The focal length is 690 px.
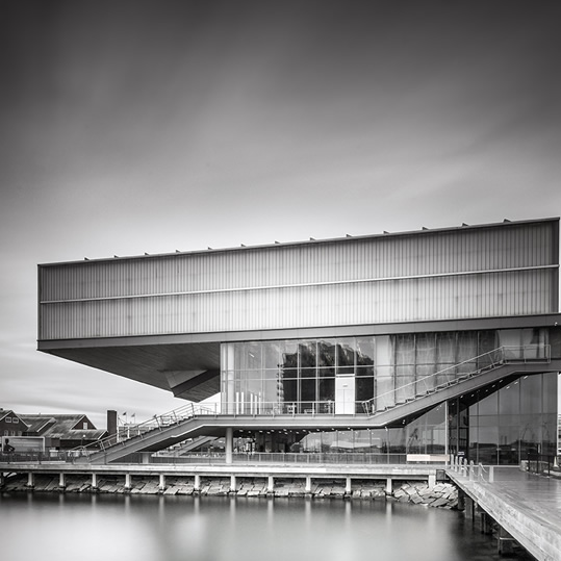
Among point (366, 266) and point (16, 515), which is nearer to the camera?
point (16, 515)

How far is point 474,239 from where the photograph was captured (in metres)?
44.1

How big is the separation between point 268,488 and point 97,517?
37.3ft

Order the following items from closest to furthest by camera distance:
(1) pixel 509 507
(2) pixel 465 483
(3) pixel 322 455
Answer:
(1) pixel 509 507 → (2) pixel 465 483 → (3) pixel 322 455

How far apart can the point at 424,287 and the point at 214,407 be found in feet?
54.9

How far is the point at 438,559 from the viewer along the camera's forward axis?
70.2ft

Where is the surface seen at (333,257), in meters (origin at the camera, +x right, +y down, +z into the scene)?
(3.66, -1.55, 47.45)

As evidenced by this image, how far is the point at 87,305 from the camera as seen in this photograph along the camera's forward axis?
52.9m

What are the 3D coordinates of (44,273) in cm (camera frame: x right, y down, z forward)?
(-1801, -48, 5417)

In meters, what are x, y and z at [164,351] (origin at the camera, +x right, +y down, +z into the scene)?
(-8.77, 5.43, 52.89)

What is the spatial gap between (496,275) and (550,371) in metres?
6.89

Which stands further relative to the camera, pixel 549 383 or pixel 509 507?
pixel 549 383

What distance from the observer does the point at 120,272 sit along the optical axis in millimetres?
52272

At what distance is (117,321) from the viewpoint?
170 feet

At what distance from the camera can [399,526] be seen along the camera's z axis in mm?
29160

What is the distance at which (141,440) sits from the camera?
46436 millimetres

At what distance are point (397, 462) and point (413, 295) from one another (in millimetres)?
11392

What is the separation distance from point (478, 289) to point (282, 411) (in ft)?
50.0

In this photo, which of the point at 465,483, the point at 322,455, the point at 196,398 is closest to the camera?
the point at 465,483

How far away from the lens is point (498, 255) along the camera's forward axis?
43556 millimetres

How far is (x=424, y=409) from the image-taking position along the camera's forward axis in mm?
41913

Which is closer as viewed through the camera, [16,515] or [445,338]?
[16,515]

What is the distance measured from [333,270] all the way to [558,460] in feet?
63.6
